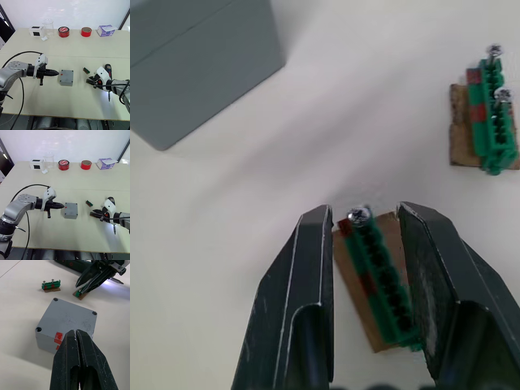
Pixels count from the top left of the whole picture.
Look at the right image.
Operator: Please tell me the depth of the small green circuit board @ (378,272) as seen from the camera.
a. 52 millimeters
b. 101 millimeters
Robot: b. 101 millimeters
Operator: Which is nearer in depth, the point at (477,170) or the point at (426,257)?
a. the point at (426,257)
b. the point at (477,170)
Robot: a. the point at (426,257)
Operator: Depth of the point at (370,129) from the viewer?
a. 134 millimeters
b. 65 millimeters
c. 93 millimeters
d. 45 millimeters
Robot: a. 134 millimeters
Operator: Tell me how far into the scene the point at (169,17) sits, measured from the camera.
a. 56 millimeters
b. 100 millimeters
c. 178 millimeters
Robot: b. 100 millimeters
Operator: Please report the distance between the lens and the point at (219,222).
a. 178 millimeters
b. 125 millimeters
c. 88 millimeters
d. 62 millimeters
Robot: b. 125 millimeters
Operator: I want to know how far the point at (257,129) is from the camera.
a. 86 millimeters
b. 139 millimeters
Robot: b. 139 millimeters
